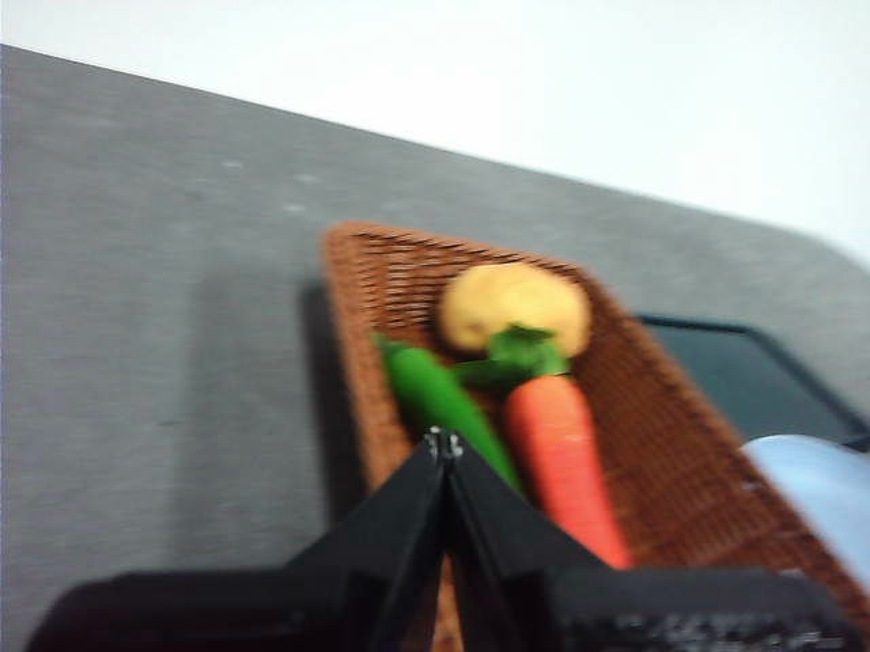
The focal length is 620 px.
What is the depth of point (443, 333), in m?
0.36
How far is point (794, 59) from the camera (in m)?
0.86
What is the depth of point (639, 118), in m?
0.86
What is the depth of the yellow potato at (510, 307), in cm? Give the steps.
Physical size: about 9.3 cm
Opposite edges: (440, 305), (590, 311)
Size in pixels = sqrt((590 - 440)^2 + (311 - 305)^2) = 150 px
Distance = focal length * physical size / size in pixels = 620 * 9.3 / 150 = 38.4 cm
